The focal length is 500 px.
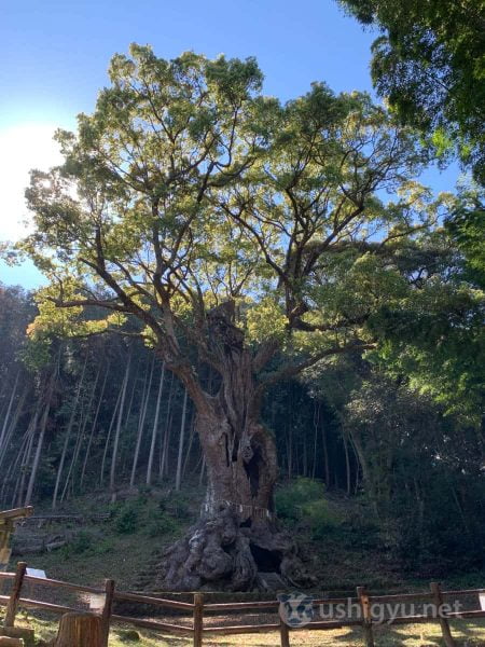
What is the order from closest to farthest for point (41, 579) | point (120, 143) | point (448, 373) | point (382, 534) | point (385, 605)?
point (41, 579) < point (385, 605) < point (448, 373) < point (120, 143) < point (382, 534)

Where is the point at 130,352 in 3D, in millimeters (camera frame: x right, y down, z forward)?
(-6472, 1657, 29109)

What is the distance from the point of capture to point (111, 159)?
13914 mm

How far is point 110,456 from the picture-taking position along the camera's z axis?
93.1 feet

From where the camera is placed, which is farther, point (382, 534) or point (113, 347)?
point (113, 347)

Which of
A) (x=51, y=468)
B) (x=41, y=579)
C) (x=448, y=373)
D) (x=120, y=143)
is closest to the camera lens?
(x=41, y=579)

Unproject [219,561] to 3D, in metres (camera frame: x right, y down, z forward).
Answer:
(-0.55, 5.67, 11.97)

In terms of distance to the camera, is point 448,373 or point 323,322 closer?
point 448,373

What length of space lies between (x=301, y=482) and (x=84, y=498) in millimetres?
10833

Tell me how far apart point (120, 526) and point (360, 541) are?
921cm

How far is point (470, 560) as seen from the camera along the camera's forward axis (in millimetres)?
15953

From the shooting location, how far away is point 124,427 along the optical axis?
1128 inches

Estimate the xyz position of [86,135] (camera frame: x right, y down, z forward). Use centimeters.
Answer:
(-405, -489, 1305)

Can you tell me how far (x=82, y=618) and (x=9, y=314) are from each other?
27.6 metres

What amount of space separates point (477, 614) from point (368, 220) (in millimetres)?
11286

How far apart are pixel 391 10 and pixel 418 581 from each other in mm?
14699

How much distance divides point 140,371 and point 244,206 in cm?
1800

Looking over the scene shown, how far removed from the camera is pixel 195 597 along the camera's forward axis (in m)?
6.32

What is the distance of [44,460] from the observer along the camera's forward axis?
2545cm

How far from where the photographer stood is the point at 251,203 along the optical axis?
1513 cm

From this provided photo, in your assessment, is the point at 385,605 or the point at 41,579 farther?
the point at 385,605

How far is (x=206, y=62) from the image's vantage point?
13.3 meters

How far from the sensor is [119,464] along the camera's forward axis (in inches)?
1104
